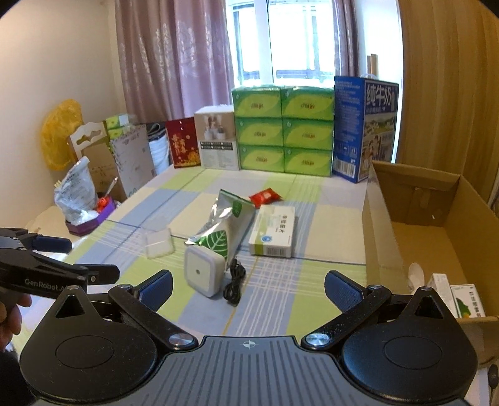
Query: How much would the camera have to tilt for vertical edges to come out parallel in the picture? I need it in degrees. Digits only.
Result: 31
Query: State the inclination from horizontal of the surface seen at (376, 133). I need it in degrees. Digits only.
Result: 89
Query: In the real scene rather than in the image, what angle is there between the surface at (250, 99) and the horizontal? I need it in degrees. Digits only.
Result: 87
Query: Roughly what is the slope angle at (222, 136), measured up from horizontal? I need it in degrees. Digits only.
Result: 90
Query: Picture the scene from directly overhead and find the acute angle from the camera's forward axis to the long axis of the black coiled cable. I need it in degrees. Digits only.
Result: 9
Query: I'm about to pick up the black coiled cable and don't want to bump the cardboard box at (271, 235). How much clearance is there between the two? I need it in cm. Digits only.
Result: 2.9
